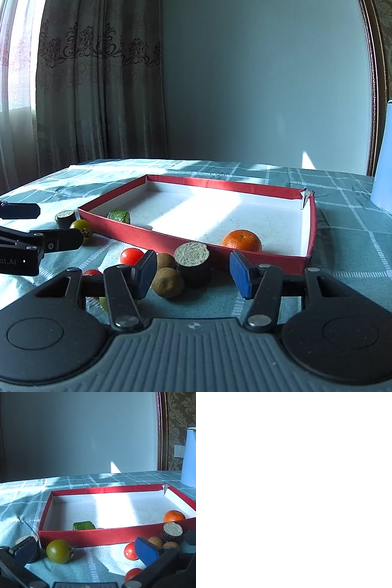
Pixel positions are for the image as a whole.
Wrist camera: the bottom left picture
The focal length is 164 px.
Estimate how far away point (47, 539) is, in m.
0.234
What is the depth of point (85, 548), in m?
0.244
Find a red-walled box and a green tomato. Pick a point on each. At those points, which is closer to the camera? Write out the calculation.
Red-walled box: pixel (121, 536), depth: about 24.1 cm
Green tomato: pixel (59, 551), depth: about 20.3 cm
Compare the depths: 20.3 < 24.1
Closer: green tomato
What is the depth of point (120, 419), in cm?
105.3
